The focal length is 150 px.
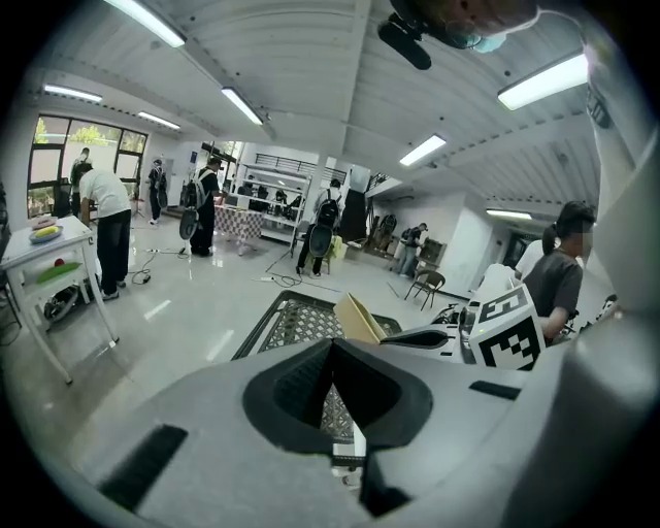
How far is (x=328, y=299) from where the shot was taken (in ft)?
6.805

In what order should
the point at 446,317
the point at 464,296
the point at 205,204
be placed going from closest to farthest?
the point at 446,317
the point at 205,204
the point at 464,296

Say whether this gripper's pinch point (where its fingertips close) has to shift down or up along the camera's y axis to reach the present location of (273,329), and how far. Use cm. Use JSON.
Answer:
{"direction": "down", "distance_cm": 18.4}

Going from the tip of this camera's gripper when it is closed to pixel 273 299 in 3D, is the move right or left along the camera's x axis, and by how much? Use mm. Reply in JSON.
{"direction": "left", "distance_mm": 660}

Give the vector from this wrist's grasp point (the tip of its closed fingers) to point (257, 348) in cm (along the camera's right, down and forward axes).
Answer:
(-23.5, 21.3, 31.4)

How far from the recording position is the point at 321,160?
374.9 cm

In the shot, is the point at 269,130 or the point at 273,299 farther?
the point at 269,130

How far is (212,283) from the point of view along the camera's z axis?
159.0 centimetres

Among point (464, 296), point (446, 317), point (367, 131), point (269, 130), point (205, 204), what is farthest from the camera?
point (464, 296)

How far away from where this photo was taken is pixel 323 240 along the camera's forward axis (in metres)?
2.302

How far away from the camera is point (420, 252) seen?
173.83 inches

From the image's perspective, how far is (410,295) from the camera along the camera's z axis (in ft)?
10.092

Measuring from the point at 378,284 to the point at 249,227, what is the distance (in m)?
2.749

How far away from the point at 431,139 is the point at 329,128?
211.4 centimetres

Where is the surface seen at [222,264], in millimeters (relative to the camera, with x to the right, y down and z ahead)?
(-1615, 25, 2059)

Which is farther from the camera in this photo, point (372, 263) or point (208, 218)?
point (372, 263)

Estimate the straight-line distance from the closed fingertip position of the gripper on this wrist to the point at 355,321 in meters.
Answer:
0.161

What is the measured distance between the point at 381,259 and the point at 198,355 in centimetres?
441.3

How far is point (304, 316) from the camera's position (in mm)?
638

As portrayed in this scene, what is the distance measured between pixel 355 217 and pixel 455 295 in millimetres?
5392

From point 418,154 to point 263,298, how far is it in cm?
307.5

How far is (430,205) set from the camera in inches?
168.05

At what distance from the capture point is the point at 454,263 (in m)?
3.512

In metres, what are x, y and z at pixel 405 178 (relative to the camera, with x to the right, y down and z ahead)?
(2.090, -2.333, 3.774)

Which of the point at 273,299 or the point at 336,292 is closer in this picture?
the point at 273,299

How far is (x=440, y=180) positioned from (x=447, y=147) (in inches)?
56.50

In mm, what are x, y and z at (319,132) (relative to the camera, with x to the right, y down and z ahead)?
(-253, -2953, 2916)
